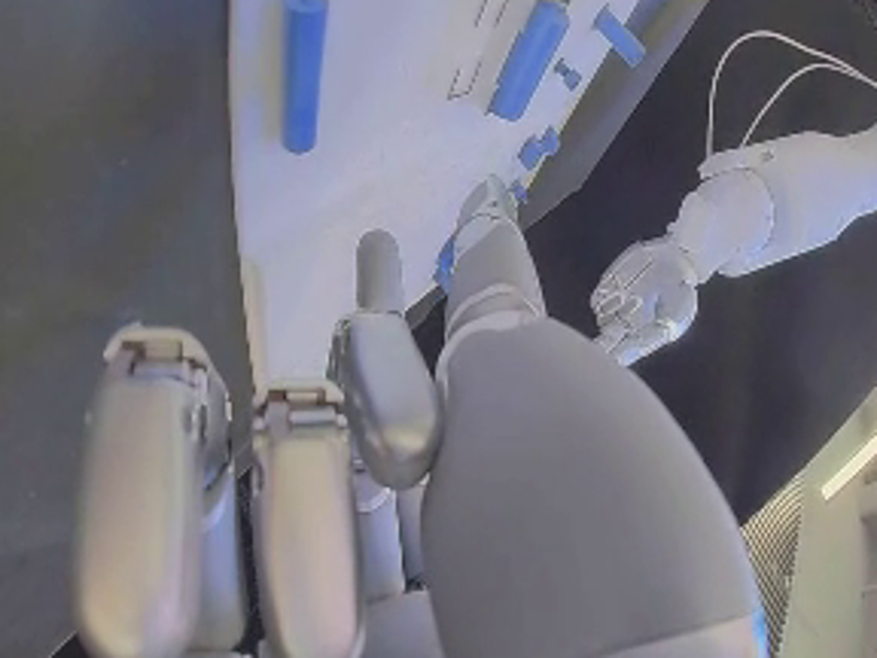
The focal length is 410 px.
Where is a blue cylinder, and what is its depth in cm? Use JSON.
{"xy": [302, 68], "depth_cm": 11.5}
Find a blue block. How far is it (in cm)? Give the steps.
Pixel: (531, 56)
Edge pixels: (500, 118), (558, 1)
Apparent size = sqrt((558 - 500)**2 + (118 - 1)**2) = 131 px
Real size ~ 6.4 cm
Depth = focal length * real size / apparent size = 410 * 6.4 / 131 = 20.0 cm
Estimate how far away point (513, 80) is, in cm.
21.2
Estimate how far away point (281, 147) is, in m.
0.150
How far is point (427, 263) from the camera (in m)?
0.410
